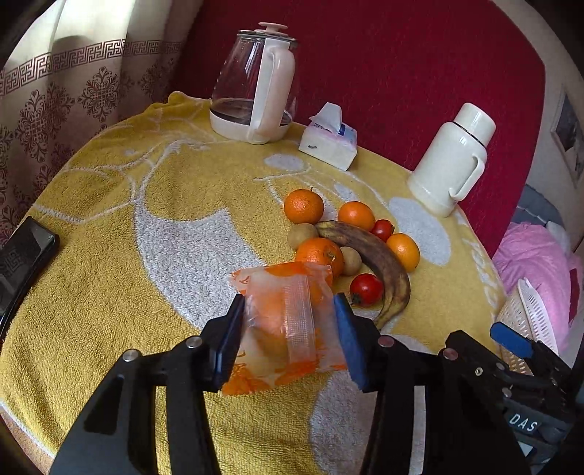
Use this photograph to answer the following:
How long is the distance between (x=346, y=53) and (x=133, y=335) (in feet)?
2.948

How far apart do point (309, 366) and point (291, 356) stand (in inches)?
0.41

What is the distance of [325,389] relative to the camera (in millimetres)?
128

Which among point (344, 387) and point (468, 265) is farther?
point (468, 265)

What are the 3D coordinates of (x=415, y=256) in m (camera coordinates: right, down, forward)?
(0.136, 0.016, 0.217)

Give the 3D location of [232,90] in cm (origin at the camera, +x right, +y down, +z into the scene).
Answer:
(-8.8, -23.2, 28.1)

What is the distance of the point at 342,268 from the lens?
17.8 cm

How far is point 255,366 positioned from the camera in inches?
3.63

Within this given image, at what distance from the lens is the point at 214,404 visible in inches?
3.99

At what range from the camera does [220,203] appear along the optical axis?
0.216 meters

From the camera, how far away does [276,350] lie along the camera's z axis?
94 millimetres

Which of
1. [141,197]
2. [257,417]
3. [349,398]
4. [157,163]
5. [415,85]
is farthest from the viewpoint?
[415,85]

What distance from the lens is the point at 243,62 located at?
0.250m

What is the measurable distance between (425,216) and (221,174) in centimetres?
33.6

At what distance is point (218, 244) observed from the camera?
0.601 feet

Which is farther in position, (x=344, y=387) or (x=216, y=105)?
(x=216, y=105)

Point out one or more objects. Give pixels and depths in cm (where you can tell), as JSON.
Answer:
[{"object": "dark phone", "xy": [22, 252]}, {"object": "browned banana", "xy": [380, 259], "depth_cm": 20.4}, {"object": "glass kettle", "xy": [256, 88]}, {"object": "cream thermos", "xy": [453, 161], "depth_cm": 32.5}, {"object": "tissue box", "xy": [329, 143], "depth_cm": 33.8}]

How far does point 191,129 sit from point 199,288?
294mm
